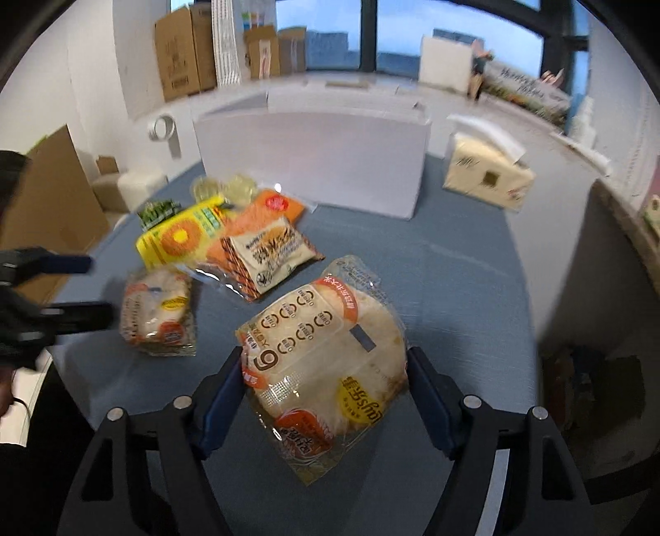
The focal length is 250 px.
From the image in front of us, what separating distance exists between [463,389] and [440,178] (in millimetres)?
330

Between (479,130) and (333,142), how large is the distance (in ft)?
0.75

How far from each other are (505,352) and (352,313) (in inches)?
6.26

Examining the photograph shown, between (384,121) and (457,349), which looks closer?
(457,349)

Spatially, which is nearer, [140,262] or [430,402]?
[430,402]

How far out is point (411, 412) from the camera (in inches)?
5.81

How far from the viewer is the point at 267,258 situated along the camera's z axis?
204mm

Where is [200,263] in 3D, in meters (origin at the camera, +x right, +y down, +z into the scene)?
(-0.126, -0.022, 0.234)

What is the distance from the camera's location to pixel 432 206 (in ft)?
0.98

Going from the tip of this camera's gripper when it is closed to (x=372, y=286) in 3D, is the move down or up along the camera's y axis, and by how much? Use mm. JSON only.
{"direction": "up", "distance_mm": 36}

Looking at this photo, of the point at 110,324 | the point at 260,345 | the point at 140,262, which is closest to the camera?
the point at 260,345

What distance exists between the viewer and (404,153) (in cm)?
21.8

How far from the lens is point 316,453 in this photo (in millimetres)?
83

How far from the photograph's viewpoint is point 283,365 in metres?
0.10

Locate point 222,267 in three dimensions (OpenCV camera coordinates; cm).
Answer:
(-9.1, -1.6, 21.1)

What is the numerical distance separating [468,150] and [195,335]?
0.39 metres

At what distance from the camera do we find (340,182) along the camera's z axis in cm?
26.8

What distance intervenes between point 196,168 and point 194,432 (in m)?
0.48

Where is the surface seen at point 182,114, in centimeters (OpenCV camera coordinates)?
(-40.5, -48.5, 51.2)

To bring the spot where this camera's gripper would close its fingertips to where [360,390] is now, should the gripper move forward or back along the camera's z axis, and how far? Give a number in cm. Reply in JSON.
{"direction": "back", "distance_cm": 3.7}

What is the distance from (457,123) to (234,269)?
37.1 centimetres

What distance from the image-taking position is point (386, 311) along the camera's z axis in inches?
4.42

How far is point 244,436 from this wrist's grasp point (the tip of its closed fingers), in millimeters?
83

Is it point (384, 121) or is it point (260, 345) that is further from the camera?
point (384, 121)

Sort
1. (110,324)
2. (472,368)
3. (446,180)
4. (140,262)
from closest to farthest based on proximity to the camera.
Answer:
(472,368), (110,324), (140,262), (446,180)

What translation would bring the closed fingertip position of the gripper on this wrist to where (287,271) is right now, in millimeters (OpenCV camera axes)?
(-32, -48, 79)

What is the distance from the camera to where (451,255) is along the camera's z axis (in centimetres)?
24.1
